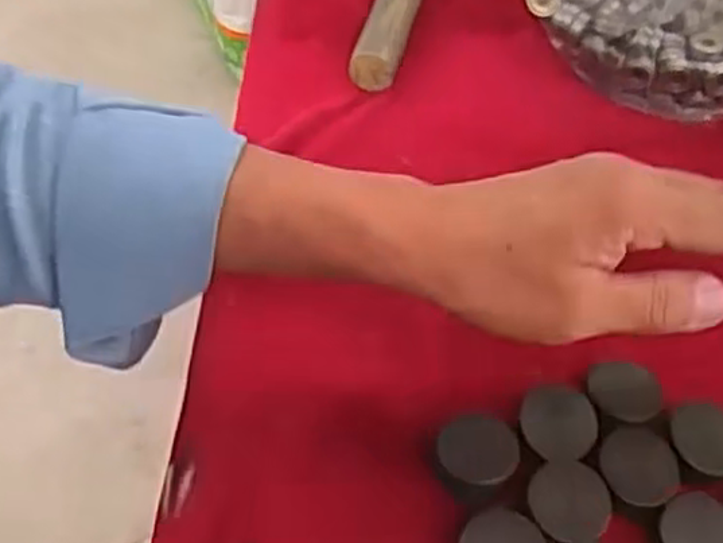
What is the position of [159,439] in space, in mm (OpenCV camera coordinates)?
(-253, 211, 1197)

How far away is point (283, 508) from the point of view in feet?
1.224

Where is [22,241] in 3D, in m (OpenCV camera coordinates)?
(-0.131, -0.013, 0.363)

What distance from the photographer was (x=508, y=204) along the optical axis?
12.99 inches

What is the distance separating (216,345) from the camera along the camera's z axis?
411 mm

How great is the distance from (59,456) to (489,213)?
1017 mm

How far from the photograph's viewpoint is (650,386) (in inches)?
15.32

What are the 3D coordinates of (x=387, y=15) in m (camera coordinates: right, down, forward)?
(0.016, -0.159, 0.546)

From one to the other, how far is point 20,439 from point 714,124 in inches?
39.55

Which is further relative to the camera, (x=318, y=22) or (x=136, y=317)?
(x=318, y=22)

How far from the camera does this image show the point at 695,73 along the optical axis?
0.502 m

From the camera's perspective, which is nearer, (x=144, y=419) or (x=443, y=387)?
(x=443, y=387)

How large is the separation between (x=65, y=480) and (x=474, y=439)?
95.6cm

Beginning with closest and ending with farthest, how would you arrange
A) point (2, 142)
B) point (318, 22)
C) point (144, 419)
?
point (2, 142) → point (318, 22) → point (144, 419)

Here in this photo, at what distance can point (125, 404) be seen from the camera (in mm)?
1220

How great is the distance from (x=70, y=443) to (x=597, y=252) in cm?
103.3

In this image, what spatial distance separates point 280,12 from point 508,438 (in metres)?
0.369

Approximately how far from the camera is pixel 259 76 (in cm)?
56.7

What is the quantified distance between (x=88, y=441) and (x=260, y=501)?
90.5cm

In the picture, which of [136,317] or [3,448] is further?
[3,448]

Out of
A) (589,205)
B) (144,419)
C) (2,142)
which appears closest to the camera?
(589,205)

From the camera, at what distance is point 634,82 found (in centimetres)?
51.9

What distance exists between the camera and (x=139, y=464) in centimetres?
119.5
